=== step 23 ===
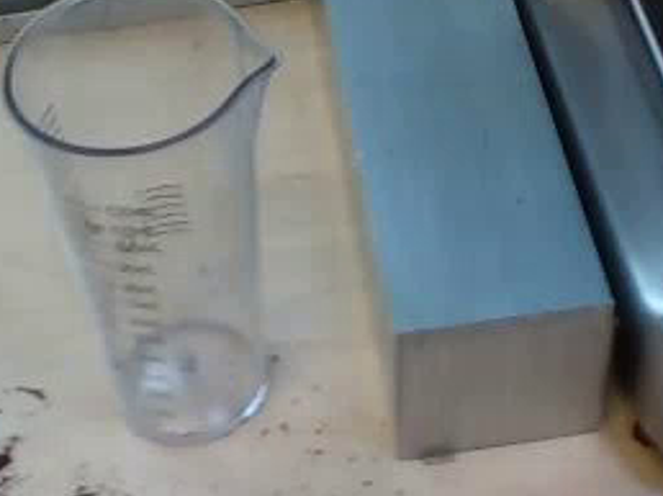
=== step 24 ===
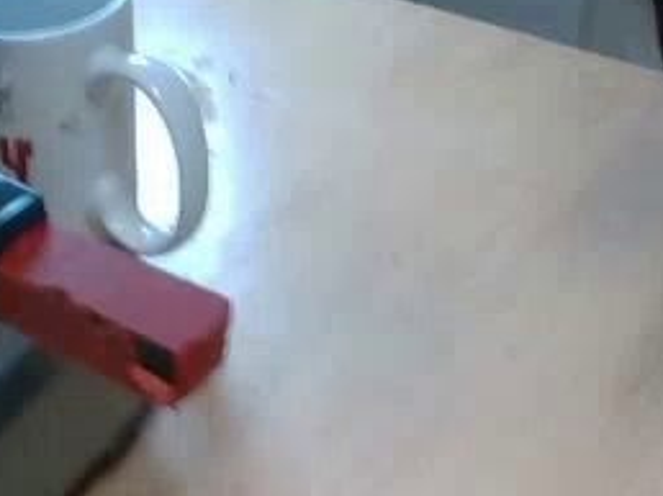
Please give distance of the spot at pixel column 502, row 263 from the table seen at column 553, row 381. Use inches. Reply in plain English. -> It's about 2.6 inches.
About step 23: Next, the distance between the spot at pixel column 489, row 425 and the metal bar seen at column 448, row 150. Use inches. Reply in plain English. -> I get 2.7 inches.
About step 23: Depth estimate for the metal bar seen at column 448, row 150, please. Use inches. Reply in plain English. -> Roughly 15.4 inches.
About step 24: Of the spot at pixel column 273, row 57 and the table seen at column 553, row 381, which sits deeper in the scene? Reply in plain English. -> the spot at pixel column 273, row 57
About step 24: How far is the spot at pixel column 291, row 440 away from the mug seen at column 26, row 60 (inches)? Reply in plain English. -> Somewhere around 5.9 inches.
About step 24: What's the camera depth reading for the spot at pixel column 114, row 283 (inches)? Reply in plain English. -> The camera is 12.2 inches from the spot at pixel column 114, row 283.
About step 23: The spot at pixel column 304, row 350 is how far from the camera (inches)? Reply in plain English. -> 16.5 inches or so.
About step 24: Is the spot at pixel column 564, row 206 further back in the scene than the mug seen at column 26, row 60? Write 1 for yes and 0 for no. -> 1
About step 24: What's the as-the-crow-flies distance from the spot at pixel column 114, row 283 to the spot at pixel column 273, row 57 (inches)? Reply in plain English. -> Looks like 15.4 inches.
